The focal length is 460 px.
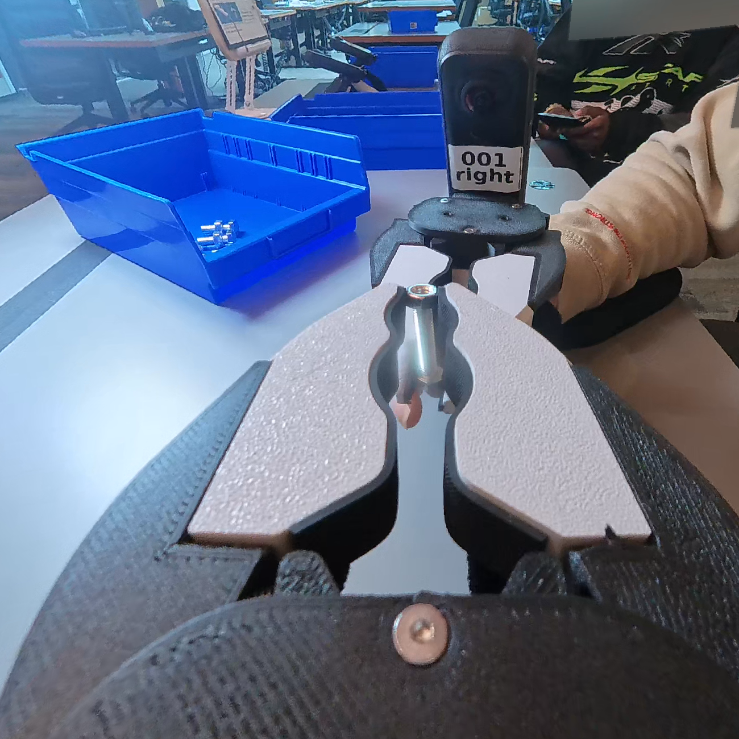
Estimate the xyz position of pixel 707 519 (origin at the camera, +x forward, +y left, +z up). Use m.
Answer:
(0.063, -0.049, -0.021)

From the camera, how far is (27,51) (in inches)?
114.53

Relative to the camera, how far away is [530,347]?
0.317 ft

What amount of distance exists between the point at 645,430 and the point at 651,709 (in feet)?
0.143

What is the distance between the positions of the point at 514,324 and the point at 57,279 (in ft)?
1.705

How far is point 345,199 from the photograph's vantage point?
462mm

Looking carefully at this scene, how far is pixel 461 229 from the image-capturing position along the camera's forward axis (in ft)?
0.715

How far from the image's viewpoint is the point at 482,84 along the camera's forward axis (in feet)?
0.635

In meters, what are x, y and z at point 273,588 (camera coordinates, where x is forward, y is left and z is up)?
(0.067, 0.012, -0.028)

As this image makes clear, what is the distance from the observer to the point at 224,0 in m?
0.967

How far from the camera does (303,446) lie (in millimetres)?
80

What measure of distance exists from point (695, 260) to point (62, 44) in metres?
3.559

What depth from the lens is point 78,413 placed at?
0.340 metres

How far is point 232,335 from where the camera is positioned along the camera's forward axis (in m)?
0.392

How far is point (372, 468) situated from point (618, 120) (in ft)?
3.412

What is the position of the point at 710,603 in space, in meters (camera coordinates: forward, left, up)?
(0.055, -0.042, -0.028)
